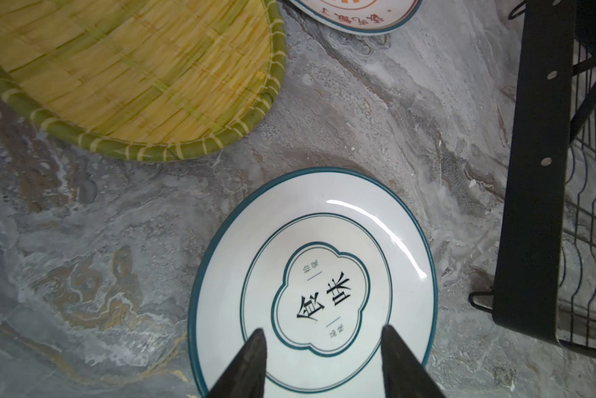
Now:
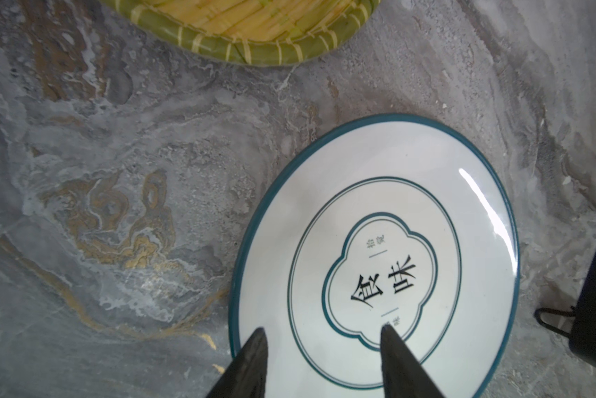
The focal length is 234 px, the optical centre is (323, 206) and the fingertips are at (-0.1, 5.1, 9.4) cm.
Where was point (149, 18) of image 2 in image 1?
[104, 145]
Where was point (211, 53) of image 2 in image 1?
[152, 158]
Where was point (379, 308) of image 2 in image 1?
[323, 320]
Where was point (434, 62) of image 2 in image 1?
[338, 118]
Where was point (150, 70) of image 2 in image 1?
[110, 174]
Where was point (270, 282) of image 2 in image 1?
[224, 317]
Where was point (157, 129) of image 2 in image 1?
[119, 216]
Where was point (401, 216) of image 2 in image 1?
[329, 242]
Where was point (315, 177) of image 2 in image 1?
[250, 226]
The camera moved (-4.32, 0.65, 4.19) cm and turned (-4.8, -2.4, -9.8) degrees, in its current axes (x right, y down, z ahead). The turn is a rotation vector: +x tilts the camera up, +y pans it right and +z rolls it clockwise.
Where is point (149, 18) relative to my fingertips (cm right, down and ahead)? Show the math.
In image 1: (104, 145)
Lens distortion: small, but non-square pixels can throw off triangulation
Depth ≈ 9.6 cm
Right of the camera ≈ -7.1 cm
Down from the camera ≈ -7.2 cm
Offset = (right, down, depth) - fingertips = (-7.1, -7.2, 9.6) - (-0.1, 5.1, 9.4) = (-7.0, -12.3, 0.2) cm
Would closing now pinch that exact spot? no
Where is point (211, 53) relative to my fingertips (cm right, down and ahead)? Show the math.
In image 1: (152, 158)
Lens distortion: small, but non-square pixels can throw off triangulation
Depth ≈ 10.3 cm
Right of the camera ≈ -4.9 cm
Down from the camera ≈ -6.3 cm
Offset = (right, down, depth) - fingertips = (-4.9, -6.3, 10.3) - (-0.1, 5.1, 9.4) = (-4.8, -11.4, 0.9) cm
Would closing now pinch that exact spot? no
